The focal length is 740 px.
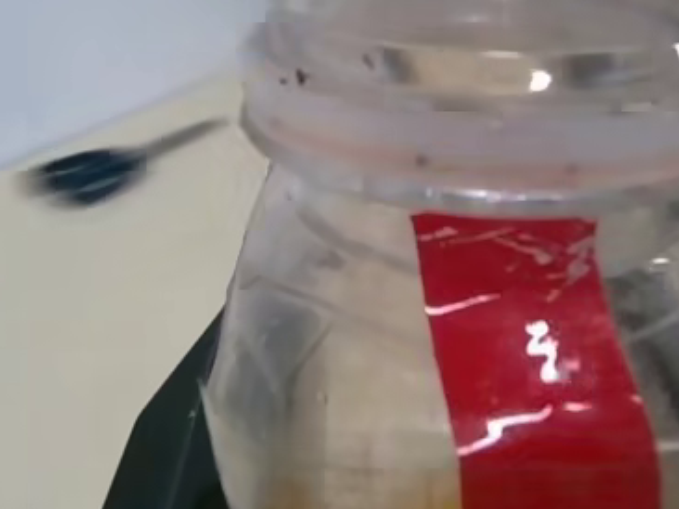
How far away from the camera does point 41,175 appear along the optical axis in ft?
1.836

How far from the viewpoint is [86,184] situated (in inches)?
21.27

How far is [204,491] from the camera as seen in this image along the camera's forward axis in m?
0.065

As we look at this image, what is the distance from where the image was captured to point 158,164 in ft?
1.909

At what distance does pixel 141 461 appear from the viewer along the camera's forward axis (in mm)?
68

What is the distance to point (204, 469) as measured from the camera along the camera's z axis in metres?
0.067

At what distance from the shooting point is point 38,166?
1.948 ft
